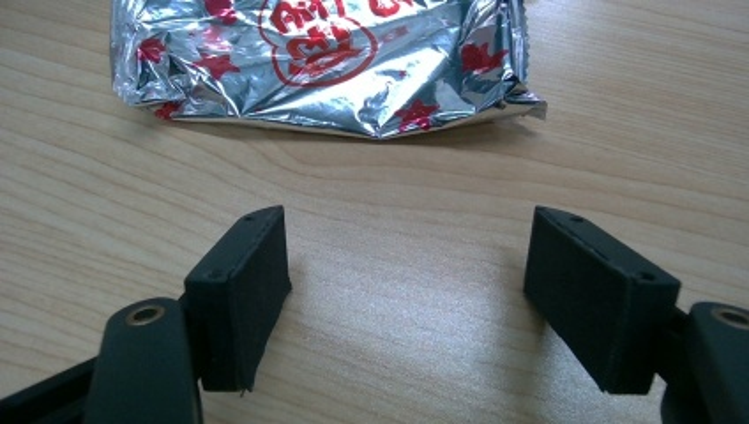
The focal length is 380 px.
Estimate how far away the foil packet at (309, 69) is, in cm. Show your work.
Physical size: about 14.3 cm
Endpoints: (112, 69), (527, 69)
Size in pixels = 527 - 112 = 415 px
Depth = focal length * physical size / size in pixels = 380 * 14.3 / 415 = 13.1 cm
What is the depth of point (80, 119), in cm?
13.6
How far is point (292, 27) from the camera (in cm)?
14.9
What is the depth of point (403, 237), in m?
0.11
